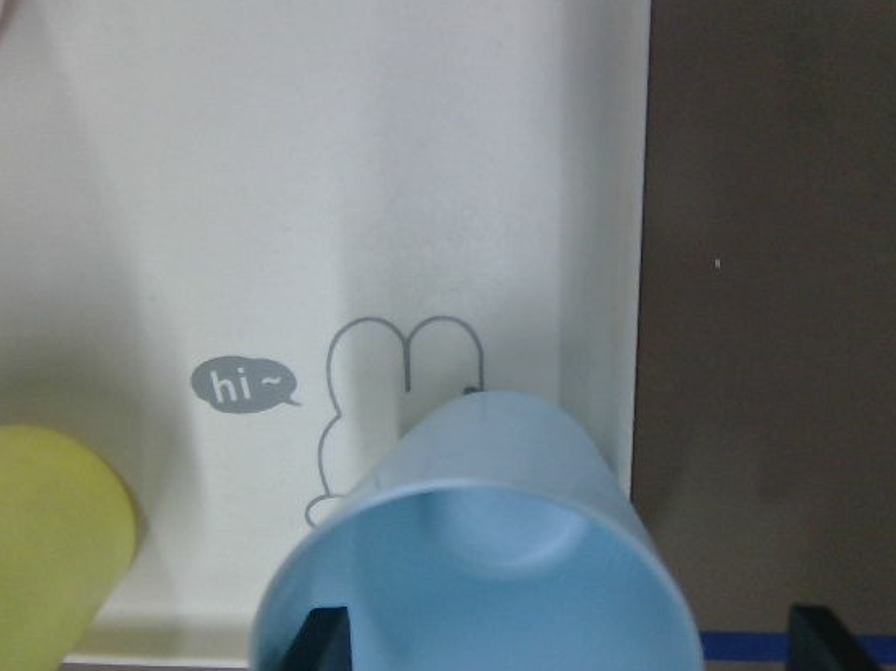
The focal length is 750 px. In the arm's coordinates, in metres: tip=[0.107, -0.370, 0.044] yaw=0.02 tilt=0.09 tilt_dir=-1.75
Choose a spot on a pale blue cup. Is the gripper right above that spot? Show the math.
Pale blue cup: pixel (483, 595)
Going straight down, the gripper lands at: (568, 533)
Error right in the picture ≈ -0.023 m
Error up in the picture ≈ -0.013 m
Picture right, in the arm's axes = (cos(yaw), sin(yaw)) = (cos(0.02), sin(0.02)) = (1.000, 0.020)
Picture up, in the arm's axes = (-sin(yaw), cos(yaw)) = (-0.020, 1.000)
Move = error right · picture right + error up · picture up = -0.023 · (1.000, 0.020) + (-0.013) · (-0.020, 1.000) = (-0.023, -0.013) m
Target = tip + move = (0.107, -0.370) + (-0.023, -0.013) = (0.084, -0.383) m
Distance to move = √((-0.023)² + (-0.013)²) = 0.026 m
Lined up (within 0.02 m)? 0.026 ≥ 0.02, so no
